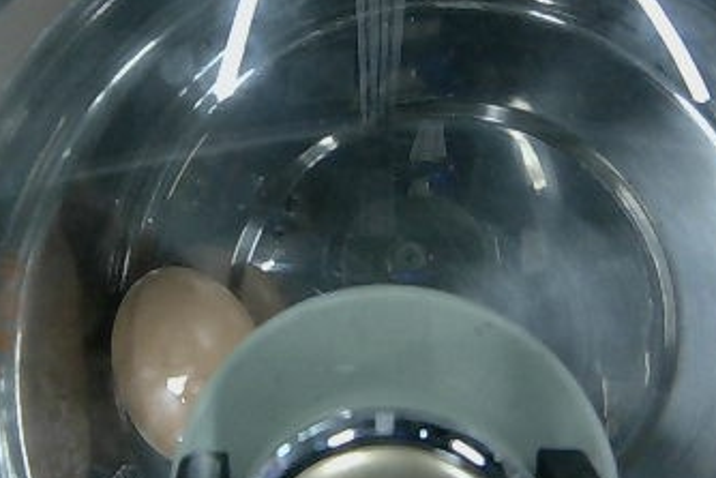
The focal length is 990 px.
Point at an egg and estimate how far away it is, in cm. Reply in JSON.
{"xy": [176, 329], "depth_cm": 26.4}
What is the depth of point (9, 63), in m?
0.205
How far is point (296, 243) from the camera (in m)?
0.297
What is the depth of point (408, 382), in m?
0.154
